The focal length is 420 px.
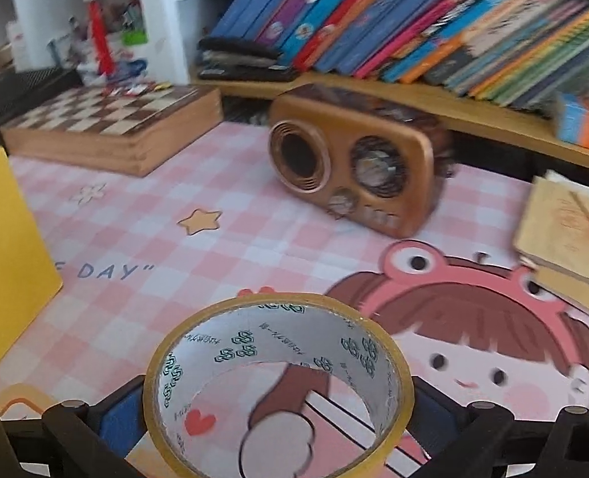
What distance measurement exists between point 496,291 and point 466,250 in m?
0.043

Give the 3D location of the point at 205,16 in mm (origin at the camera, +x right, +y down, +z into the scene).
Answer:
(-114, -298, 504)

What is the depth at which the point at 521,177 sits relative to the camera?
39.7 centimetres

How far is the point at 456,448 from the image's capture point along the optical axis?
69mm

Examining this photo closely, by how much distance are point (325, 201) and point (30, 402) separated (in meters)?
0.247

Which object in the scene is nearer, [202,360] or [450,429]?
[450,429]

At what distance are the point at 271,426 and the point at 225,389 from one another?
0.034m

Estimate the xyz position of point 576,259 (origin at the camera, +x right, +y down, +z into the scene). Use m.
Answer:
(0.210, 0.010, 0.267)

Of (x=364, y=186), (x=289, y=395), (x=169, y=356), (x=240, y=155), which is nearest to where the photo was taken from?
(x=169, y=356)

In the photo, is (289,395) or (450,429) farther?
(289,395)

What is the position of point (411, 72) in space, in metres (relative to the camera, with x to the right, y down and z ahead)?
(0.135, -0.195, 0.455)

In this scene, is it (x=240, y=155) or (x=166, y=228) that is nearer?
(x=166, y=228)

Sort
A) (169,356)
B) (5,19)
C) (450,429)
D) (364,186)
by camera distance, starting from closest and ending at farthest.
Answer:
(450,429)
(169,356)
(364,186)
(5,19)

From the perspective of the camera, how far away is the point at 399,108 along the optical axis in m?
0.273

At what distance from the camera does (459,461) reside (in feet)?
0.212

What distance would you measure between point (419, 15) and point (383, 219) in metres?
0.272

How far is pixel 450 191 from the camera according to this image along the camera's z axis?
353 mm

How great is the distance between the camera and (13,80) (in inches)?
23.98

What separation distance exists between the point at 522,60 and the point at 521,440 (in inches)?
17.19

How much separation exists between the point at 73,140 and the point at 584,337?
19.46 inches

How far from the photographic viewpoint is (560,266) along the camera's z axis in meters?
0.262

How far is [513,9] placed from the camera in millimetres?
358

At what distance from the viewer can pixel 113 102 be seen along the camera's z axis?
45.9 cm
